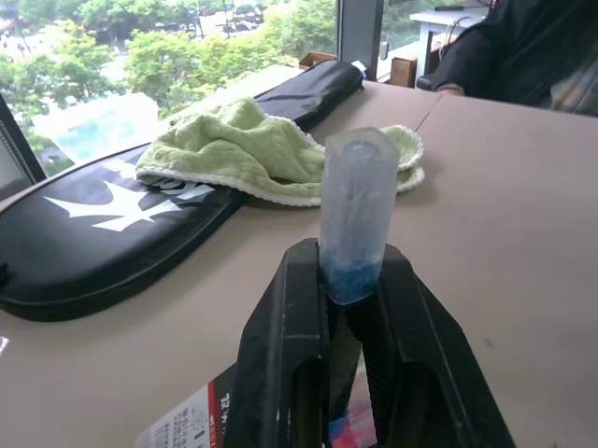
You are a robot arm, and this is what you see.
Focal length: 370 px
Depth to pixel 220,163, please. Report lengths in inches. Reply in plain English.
Pixel 220,163 is at a depth of 14.6 in.
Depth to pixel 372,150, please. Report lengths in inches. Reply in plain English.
Pixel 372,150 is at a depth of 2.4 in.
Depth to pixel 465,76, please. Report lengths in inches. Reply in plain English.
Pixel 465,76 is at a depth of 31.6 in.
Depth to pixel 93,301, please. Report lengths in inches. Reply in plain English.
Pixel 93,301 is at a depth of 11.3 in.
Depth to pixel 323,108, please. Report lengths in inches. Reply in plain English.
Pixel 323,108 is at a depth of 20.5 in.
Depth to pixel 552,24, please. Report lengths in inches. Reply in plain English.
Pixel 552,24 is at a depth of 31.3 in.
